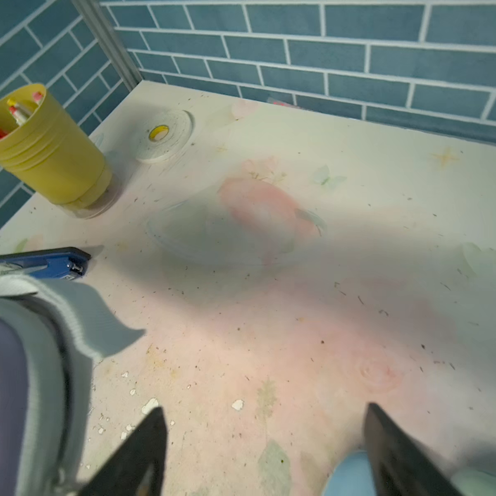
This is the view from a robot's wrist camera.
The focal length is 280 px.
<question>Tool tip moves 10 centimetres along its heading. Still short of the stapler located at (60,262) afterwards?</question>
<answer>yes</answer>
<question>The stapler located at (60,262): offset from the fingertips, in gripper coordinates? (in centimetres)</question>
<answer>left: 29.5 centimetres, down: 10.2 centimetres, forward: 29.9 centimetres</answer>
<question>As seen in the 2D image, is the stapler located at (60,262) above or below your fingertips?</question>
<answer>above</answer>
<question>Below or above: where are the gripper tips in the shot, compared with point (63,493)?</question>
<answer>above</answer>
